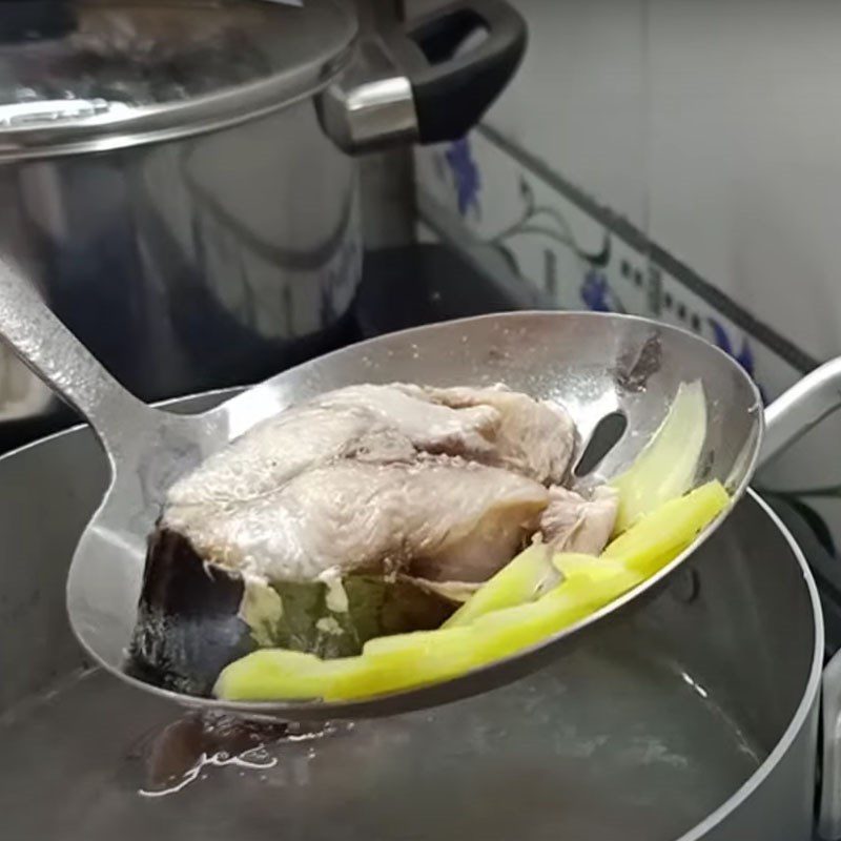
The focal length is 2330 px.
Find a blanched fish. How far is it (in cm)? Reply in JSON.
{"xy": [349, 522], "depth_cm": 35.9}
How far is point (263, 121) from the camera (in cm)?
42.3
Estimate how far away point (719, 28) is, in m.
0.430
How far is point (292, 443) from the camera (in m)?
0.376
